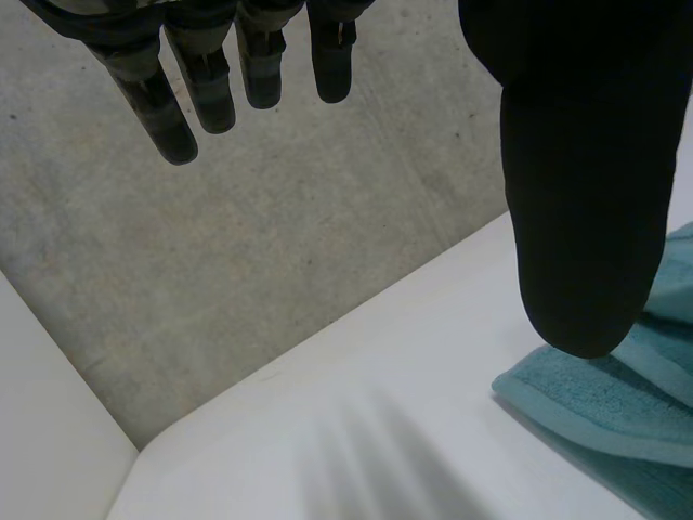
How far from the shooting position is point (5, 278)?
0.555 meters

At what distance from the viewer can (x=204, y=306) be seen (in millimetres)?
624

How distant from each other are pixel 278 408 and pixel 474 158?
1.596 feet

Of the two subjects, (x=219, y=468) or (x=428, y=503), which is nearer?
(x=428, y=503)

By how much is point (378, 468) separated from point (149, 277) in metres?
0.445

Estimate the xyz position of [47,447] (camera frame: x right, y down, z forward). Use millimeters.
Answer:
(-326, 200, 457)

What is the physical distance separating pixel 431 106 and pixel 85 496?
0.687 meters

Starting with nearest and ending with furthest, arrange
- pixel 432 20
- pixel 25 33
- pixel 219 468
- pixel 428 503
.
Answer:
pixel 428 503 → pixel 219 468 → pixel 25 33 → pixel 432 20

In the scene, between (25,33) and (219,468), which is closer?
(219,468)

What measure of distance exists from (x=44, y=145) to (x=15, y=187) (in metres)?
0.068

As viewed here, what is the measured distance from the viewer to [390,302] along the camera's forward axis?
24.01 inches

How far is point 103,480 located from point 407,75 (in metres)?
0.688

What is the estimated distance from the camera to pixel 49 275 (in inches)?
22.76

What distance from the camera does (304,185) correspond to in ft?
2.090

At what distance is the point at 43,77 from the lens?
0.553 meters

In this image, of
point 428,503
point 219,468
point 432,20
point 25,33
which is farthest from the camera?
point 432,20

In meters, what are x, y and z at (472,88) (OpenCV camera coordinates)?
(0.200, -0.281, 0.678)

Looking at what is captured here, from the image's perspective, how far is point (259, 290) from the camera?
63.8 cm

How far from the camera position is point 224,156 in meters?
0.610

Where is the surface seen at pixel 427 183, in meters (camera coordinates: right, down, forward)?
(0.127, -0.127, 0.677)

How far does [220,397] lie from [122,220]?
0.289 metres

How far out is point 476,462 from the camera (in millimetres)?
263

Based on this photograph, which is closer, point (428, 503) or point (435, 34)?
point (428, 503)
